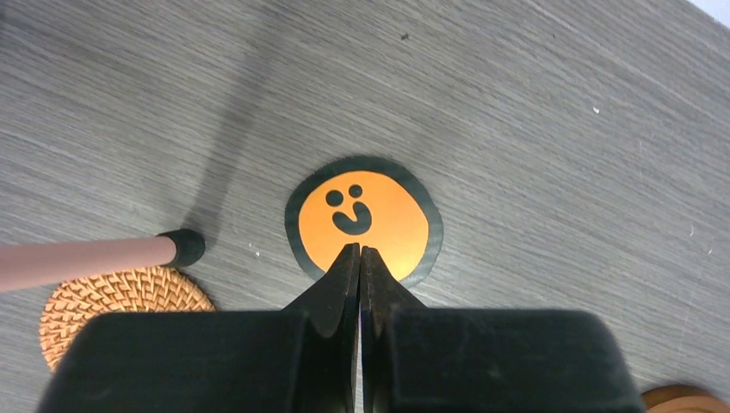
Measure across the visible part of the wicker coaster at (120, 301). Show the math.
True size ≈ 8.7 cm
Opposite edges: (40, 334), (187, 277)
Apparent size = sqrt((187 - 40)^2 + (334 - 277)^2) = 158 px
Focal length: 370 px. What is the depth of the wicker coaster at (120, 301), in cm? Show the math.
Distance from the camera = focal length * true size / apparent size = 370 * 8.7 / 158 = 20.4 cm
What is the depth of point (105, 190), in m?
0.195
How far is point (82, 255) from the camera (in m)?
0.127
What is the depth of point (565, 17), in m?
0.198
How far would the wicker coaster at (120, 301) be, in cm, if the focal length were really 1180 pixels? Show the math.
Distance from the camera = focal length * true size / apparent size = 1180 * 8.7 / 158 = 65.0 cm
